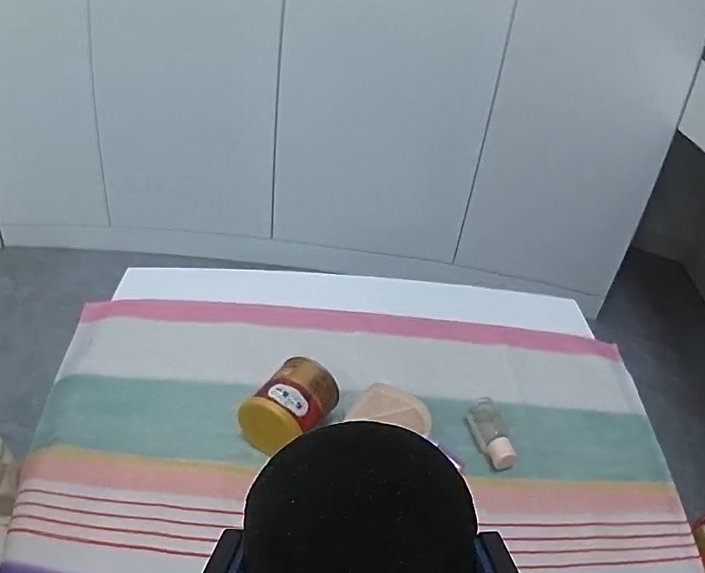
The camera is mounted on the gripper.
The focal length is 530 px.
[request] Need depth of the spot at x=84, y=296 from the camera.
[reply] ~1266 mm.
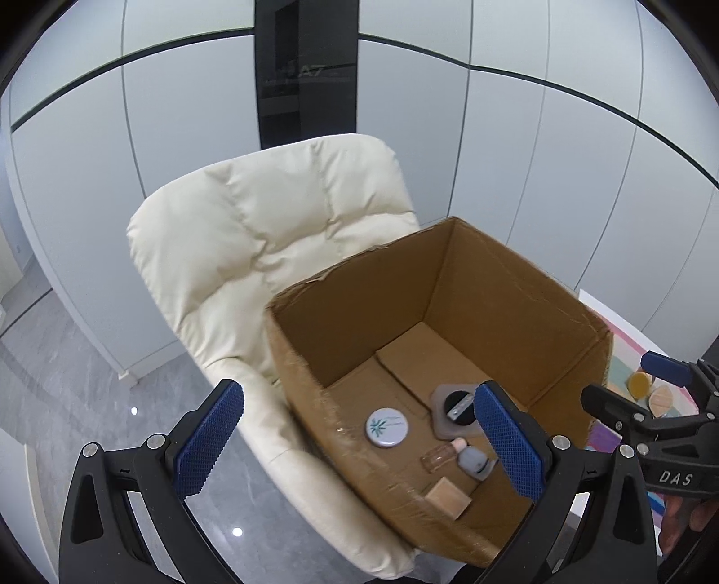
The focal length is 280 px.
[request] Need depth of the spot at x=318, y=68 from the camera.
[reply] ~638 mm.
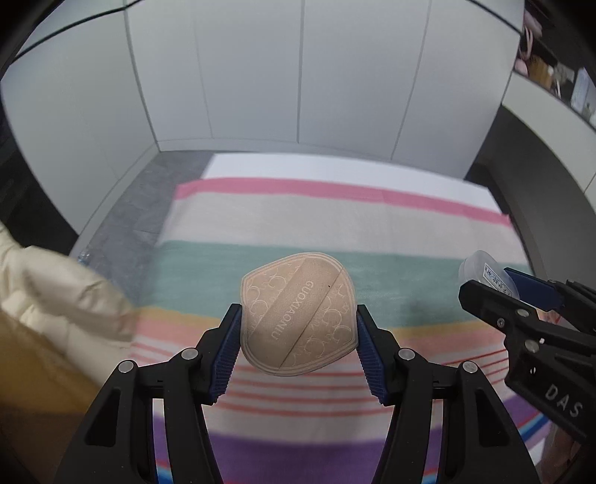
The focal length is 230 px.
[request] Need depth of the spot at x=469, y=240 from the camera.
[reply] ~263 mm.
